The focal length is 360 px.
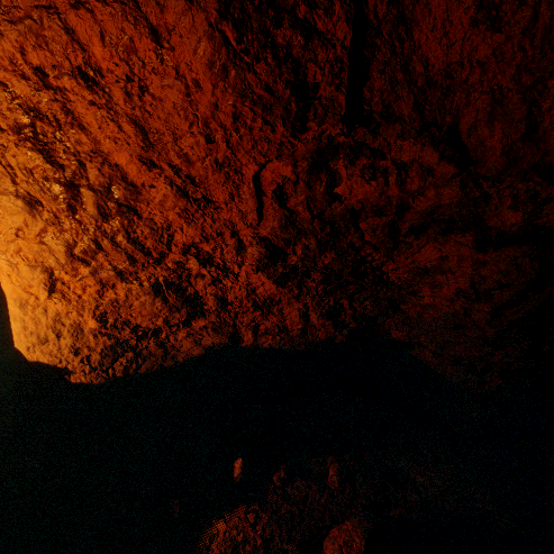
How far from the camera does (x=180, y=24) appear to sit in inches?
54.1

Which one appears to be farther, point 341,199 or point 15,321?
point 15,321

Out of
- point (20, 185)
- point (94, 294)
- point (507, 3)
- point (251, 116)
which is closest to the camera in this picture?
point (507, 3)

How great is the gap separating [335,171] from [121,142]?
3.51 feet

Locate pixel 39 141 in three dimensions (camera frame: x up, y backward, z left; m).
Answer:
(0.70, -1.83, 1.22)

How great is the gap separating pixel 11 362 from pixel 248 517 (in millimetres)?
2420

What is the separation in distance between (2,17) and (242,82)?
3.49ft

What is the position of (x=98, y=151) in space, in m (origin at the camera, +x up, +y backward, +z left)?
(0.65, -1.82, 0.92)

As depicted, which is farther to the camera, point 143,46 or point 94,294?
point 94,294

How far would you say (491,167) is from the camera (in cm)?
144

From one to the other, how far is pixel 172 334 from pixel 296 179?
4.75ft

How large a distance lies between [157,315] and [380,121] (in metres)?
1.82

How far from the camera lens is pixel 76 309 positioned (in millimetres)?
2414

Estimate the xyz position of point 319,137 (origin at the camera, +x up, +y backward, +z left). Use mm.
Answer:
(641, -1629, -195)

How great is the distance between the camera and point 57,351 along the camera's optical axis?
2.50 meters

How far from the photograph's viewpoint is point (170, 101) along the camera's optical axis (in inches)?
62.6

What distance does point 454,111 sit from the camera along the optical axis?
4.59ft

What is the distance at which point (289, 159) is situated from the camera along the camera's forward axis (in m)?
1.71

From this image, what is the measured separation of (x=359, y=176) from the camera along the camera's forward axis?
1745mm

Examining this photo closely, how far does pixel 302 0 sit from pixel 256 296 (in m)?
1.60

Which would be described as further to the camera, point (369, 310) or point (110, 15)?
point (369, 310)

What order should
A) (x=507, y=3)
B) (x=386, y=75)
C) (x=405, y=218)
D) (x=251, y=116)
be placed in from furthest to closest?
(x=405, y=218)
(x=251, y=116)
(x=386, y=75)
(x=507, y=3)

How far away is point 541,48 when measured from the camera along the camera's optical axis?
3.62 feet
